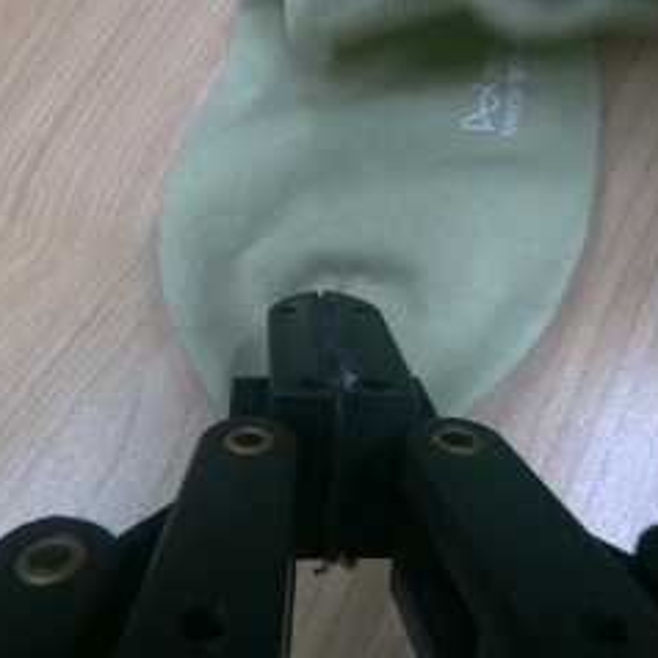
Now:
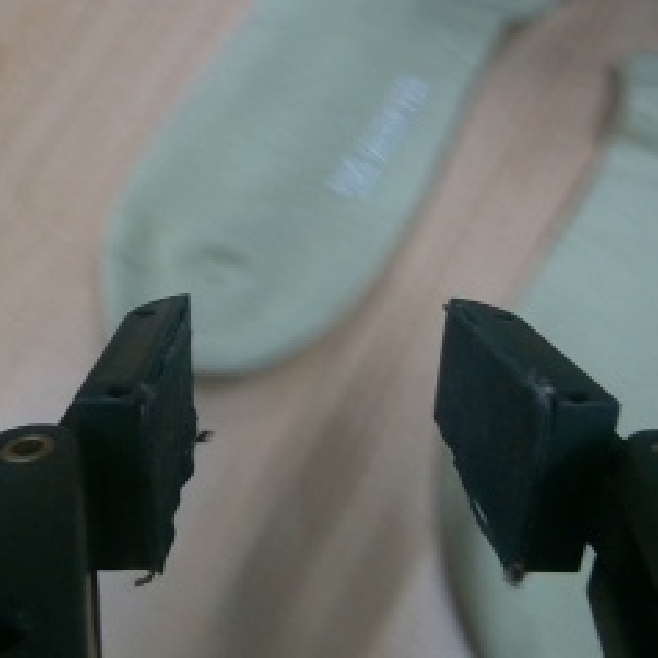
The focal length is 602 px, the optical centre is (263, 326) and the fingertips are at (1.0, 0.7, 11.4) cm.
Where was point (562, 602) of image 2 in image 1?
out of view
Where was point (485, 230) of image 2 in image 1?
out of view
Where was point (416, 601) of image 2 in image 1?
out of view
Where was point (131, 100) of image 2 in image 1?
[159, 72]
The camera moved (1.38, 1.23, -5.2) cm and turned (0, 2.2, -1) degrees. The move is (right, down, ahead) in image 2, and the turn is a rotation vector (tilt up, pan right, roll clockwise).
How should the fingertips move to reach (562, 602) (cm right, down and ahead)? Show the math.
In image 1: out of view, so can't triangulate
Estimated depth: about 13.6 cm
Right of the camera = (x - centre x) * depth / focal length = (562 - 263) * 13.6 / 602 = 6.8 cm
Down from the camera = (y - centre y) * depth / focal length = (602 - 326) * 13.6 / 602 = 6.2 cm
Offset = (right, down, depth) - fingertips = (6.8, 6.2, 13.6) - (1.0, 0.7, 11.4) = (5.8, 5.5, 2.2) cm
Would the fingertips close on that exact spot? no
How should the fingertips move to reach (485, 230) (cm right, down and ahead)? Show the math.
In image 1: out of view, so can't triangulate
Estimated depth: about 16.5 cm
Right of the camera = (x - centre x) * depth / focal length = (485 - 263) * 16.5 / 602 = 6.1 cm
Down from the camera = (y - centre y) * depth / focal length = (230 - 326) * 16.5 / 602 = -2.6 cm
Offset = (right, down, depth) - fingertips = (6.1, -2.6, 16.5) - (1.0, 0.7, 11.4) = (5.1, -3.3, 5.1) cm
Would the fingertips close on that exact spot? no
